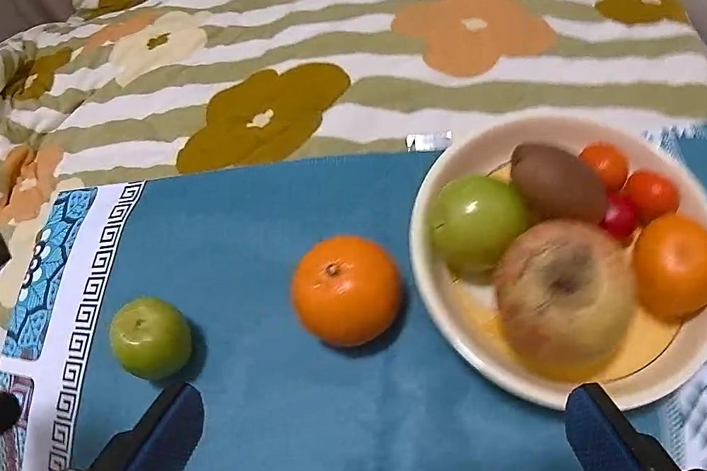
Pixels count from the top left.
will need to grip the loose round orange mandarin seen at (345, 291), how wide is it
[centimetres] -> 5.9 centimetres
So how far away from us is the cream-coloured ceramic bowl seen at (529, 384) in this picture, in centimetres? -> 19.0 centimetres
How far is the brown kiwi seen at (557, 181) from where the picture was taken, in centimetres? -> 20.7 centimetres
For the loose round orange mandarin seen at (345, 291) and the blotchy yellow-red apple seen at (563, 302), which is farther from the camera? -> the loose round orange mandarin
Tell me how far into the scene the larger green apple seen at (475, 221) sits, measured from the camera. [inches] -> 8.6 inches
